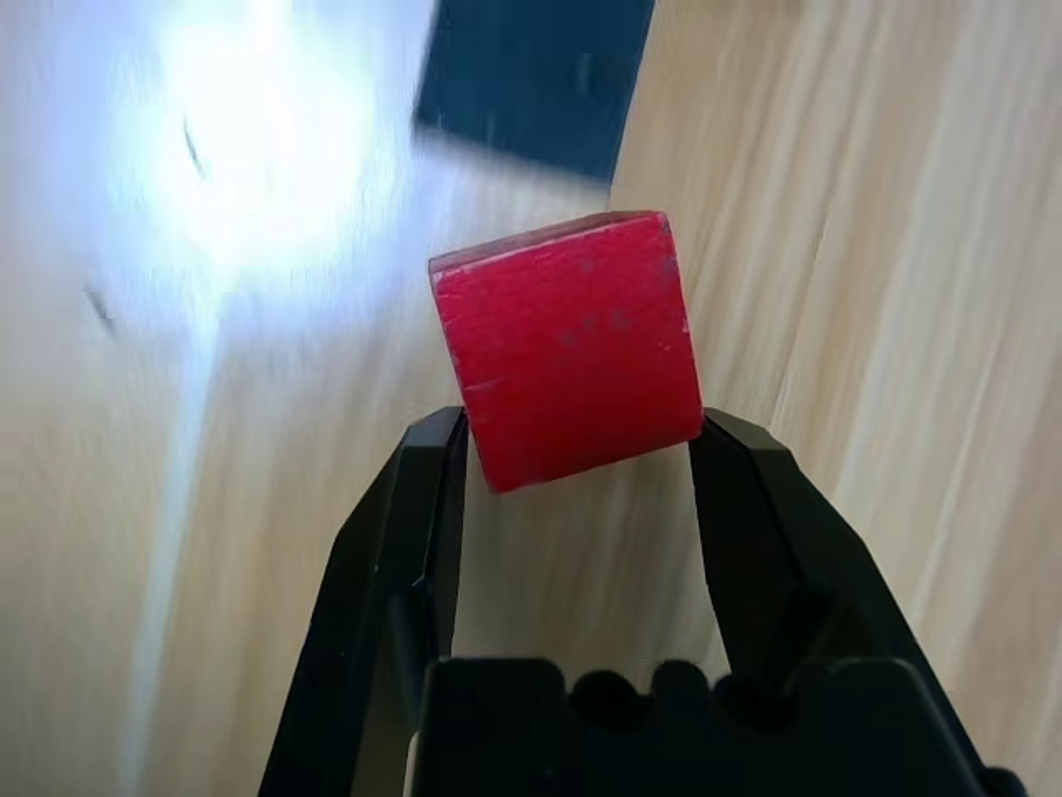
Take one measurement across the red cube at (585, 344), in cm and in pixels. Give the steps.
True size ≈ 4.0 cm
Edges: (457, 378), (688, 317)
Apparent size = sqrt((688 - 457)^2 + (378 - 317)^2) = 239 px
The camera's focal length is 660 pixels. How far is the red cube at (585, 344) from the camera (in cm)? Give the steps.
Distance from the camera = focal length * true size / apparent size = 660 * 4.0 / 239 = 11.0 cm
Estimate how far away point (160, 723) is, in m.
0.160
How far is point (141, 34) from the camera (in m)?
0.143
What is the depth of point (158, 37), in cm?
14.3
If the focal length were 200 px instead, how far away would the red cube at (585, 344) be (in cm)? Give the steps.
Distance from the camera = focal length * true size / apparent size = 200 * 4.0 / 239 = 3.3 cm
